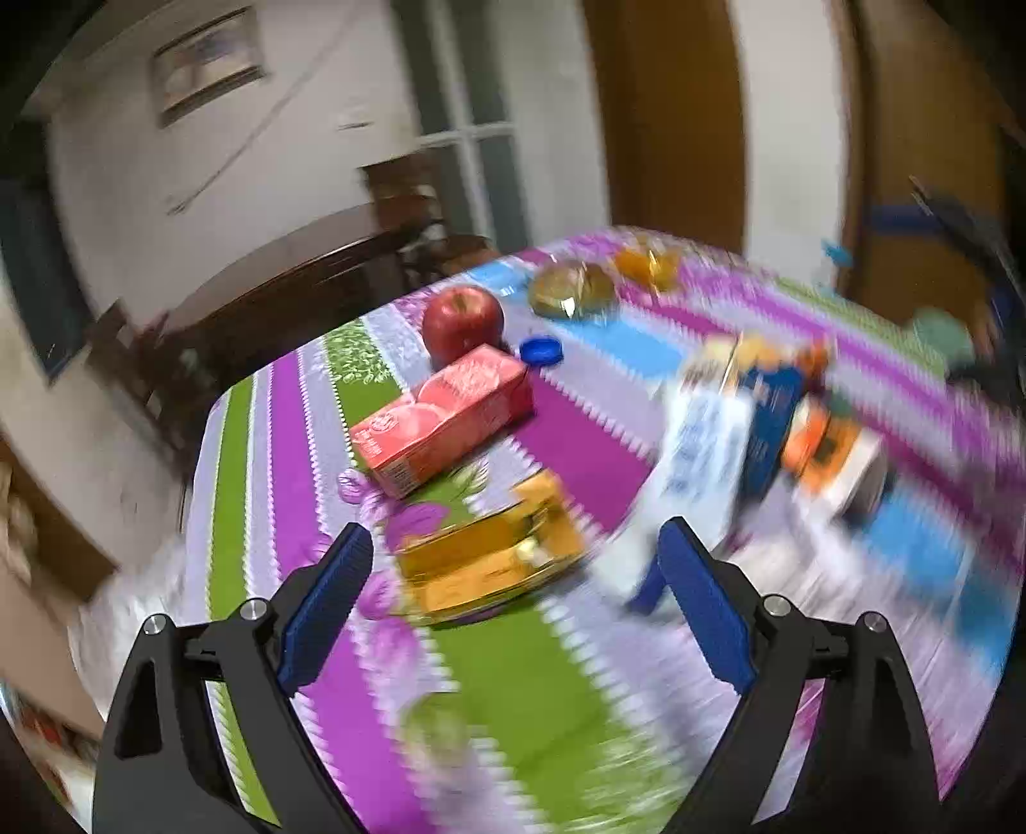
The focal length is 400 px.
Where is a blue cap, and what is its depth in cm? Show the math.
Position in the image: (540, 350)
Edges: (519, 351), (562, 351)
Apparent span = 562 - 519 = 43 px
Real span ≈ 4.0 cm
Depth = focal length × real span / apparent span = 400 × 4.0 / 43 = 37.2 cm
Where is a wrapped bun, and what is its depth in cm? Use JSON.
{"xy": [571, 289], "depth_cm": 40.1}
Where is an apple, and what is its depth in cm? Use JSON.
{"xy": [462, 318], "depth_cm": 34.0}
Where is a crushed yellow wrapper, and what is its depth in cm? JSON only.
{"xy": [462, 571], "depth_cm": 20.2}
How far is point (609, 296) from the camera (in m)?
0.409
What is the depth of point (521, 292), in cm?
48.6
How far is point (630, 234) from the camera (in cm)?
64.8
